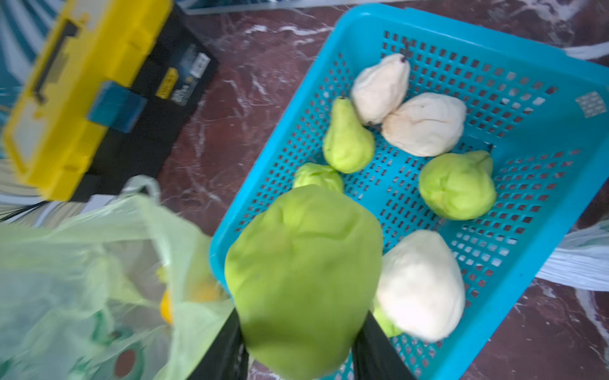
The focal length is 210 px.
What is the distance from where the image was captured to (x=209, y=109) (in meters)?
0.448

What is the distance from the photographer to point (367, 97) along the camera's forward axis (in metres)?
0.261

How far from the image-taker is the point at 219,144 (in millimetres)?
426

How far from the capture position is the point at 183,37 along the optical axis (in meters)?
0.363

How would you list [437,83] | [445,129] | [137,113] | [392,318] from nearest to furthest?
[392,318], [445,129], [437,83], [137,113]

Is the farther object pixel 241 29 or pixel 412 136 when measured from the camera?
pixel 241 29

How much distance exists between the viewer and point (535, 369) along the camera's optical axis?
232mm

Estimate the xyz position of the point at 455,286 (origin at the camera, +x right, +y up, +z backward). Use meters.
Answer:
(0.134, -0.079, -0.183)

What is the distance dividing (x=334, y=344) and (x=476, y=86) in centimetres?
27.9

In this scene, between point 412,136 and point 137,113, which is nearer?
point 412,136

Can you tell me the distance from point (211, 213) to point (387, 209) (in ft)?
1.033

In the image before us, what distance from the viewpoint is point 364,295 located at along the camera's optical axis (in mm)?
74

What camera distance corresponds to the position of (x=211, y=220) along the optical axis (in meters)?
0.411

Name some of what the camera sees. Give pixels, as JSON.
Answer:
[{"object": "light green pear", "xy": [303, 273]}]

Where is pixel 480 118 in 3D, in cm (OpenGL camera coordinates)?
(21.4, 7.5, -25.2)

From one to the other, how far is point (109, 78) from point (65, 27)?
0.125 meters

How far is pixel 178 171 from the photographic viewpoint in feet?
1.499

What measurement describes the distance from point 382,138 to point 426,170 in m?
0.081
